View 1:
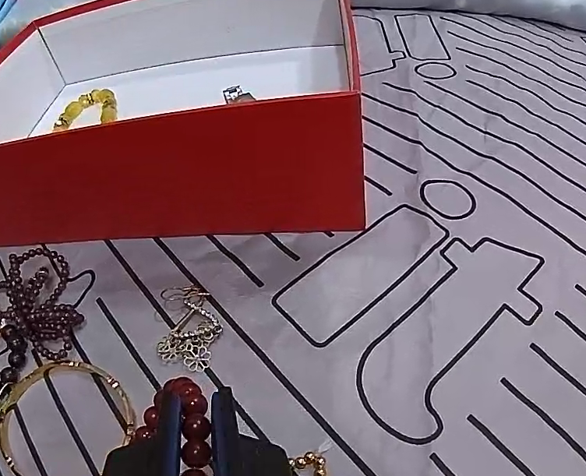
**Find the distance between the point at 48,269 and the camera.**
Depth: 21.0 centimeters.

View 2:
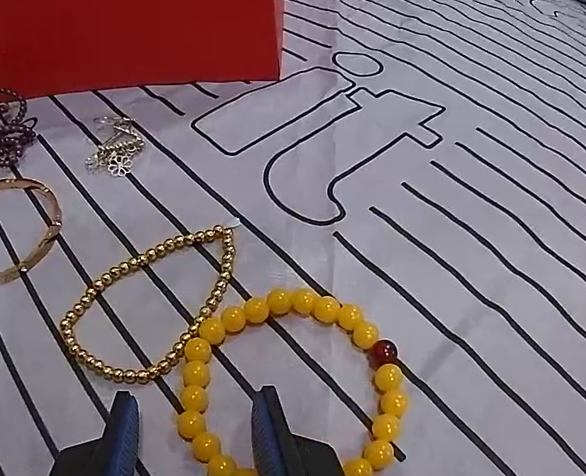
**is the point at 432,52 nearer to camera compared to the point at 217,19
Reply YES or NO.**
NO

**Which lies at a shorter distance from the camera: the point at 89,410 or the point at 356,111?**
Pretty sure it's the point at 89,410.

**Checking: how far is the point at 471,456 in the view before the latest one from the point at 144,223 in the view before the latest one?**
Looks like 16.2 centimeters.

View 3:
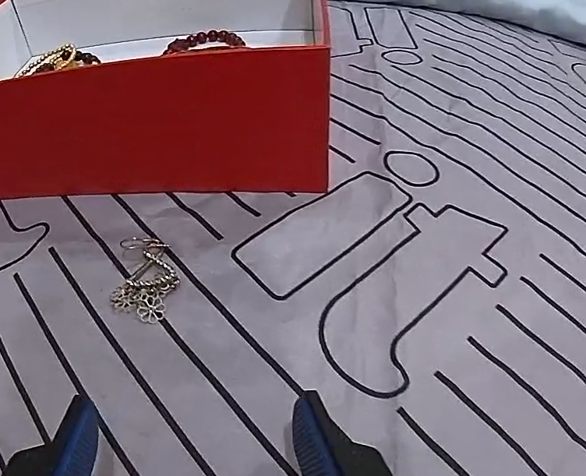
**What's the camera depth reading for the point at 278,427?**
I'd estimate 13.7 centimeters.

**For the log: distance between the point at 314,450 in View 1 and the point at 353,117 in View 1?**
About 11.1 centimeters apart.

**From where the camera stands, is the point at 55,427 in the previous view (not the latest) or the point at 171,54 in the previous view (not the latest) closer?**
The point at 55,427 in the previous view (not the latest).

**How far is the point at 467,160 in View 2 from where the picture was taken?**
18.8 centimeters or so.

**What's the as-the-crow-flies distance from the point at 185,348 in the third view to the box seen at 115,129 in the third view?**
approx 9.1 centimeters

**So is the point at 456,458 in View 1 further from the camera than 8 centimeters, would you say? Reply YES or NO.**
YES

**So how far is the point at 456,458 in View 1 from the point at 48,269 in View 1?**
I get 19.4 centimeters.

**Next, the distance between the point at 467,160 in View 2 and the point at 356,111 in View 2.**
That's roughly 5.3 centimeters.

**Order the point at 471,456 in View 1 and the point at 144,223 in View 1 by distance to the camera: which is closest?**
Should be the point at 471,456 in View 1.

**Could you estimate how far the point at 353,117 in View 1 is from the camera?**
Looks like 16.2 centimeters.

